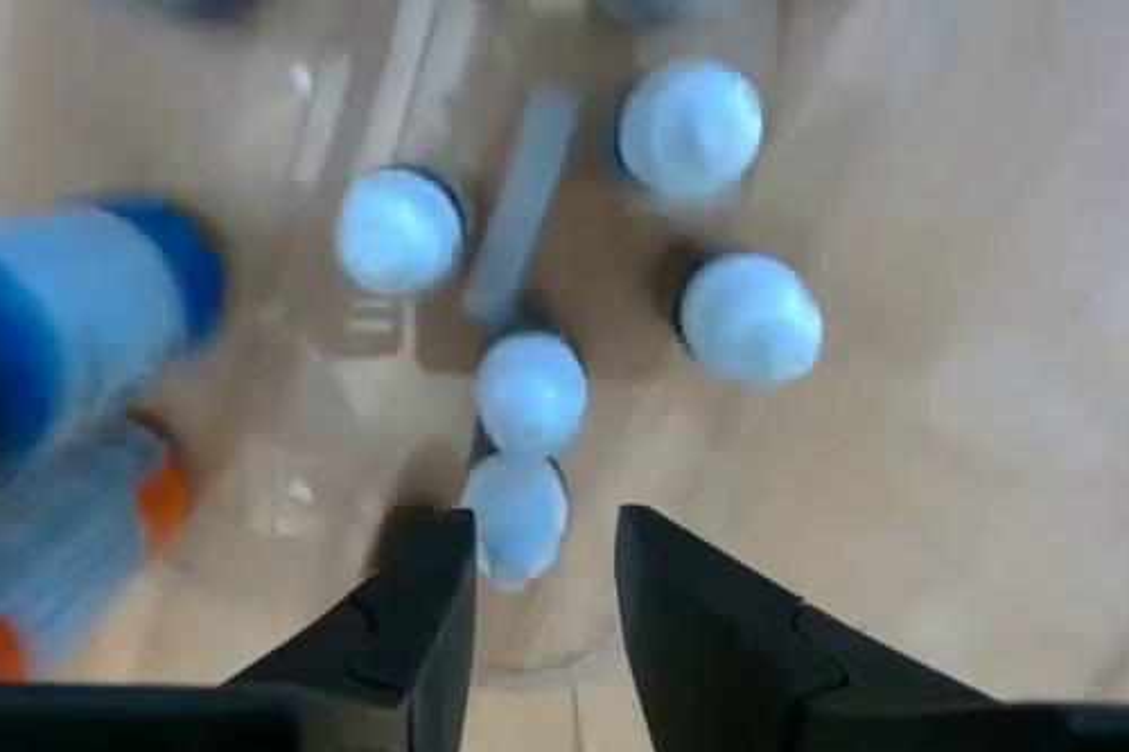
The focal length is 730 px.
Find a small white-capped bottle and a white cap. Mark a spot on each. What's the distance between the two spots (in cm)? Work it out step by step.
Small white-capped bottle: at (513, 495), depth ≈ 13.8 cm
White cap: at (750, 319), depth ≈ 12.2 cm
Gap across the image ≈ 4.9 cm
Depth gap = 13.8 - 12.2 = 1.6 cm
Total distance = sqrt(gap across the image^2 + depth gap^2) = sqrt(4.9^2 + 1.6^2) = 5.2 cm
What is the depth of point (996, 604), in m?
0.178
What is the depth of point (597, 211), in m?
0.152
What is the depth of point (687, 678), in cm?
7.8
